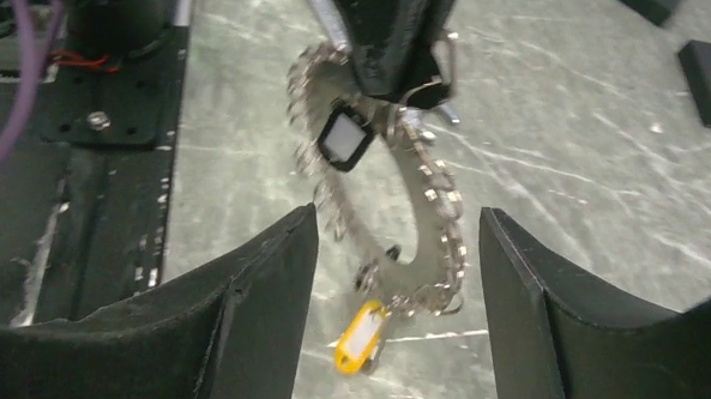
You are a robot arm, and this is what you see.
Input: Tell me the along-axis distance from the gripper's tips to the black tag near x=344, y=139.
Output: 0.057 m
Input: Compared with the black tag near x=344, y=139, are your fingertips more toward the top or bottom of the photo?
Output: bottom
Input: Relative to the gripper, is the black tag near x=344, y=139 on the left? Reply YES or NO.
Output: YES
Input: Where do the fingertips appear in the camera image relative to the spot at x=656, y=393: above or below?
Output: above
